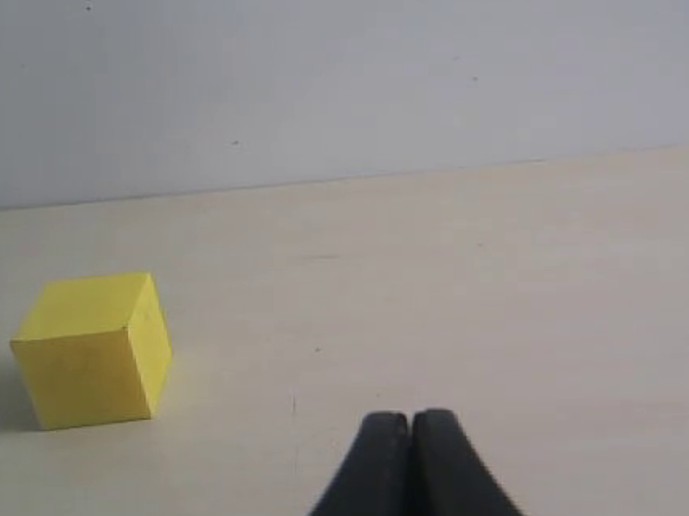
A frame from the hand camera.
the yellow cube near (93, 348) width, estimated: 8 cm
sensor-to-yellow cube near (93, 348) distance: 39 cm
